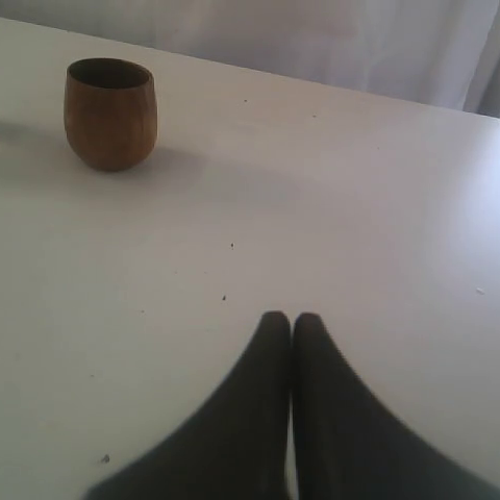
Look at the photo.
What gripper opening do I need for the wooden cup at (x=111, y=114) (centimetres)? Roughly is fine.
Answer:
8 centimetres.
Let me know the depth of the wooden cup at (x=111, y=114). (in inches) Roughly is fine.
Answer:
16 inches.
